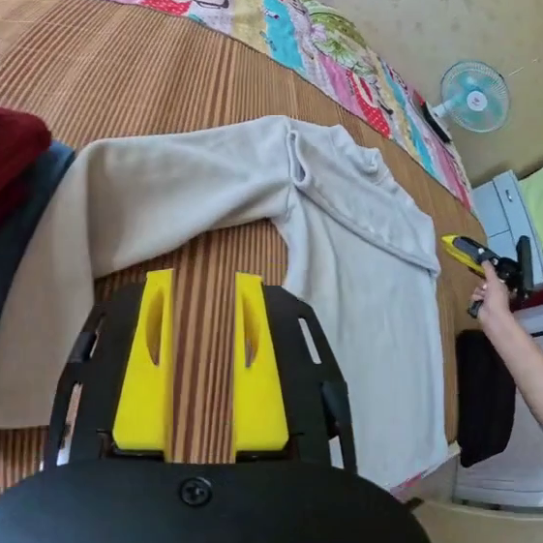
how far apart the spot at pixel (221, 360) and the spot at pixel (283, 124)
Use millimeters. 379 mm
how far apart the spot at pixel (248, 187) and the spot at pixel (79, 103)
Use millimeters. 247 mm
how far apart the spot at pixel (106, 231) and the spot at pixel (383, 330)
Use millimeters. 440 mm
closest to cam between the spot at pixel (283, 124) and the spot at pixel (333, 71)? the spot at pixel (283, 124)
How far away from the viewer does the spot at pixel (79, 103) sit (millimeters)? 247 mm
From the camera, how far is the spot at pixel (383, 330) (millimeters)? 452 mm
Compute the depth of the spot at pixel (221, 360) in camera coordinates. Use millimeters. 278 mm
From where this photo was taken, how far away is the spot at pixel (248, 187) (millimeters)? 333 mm
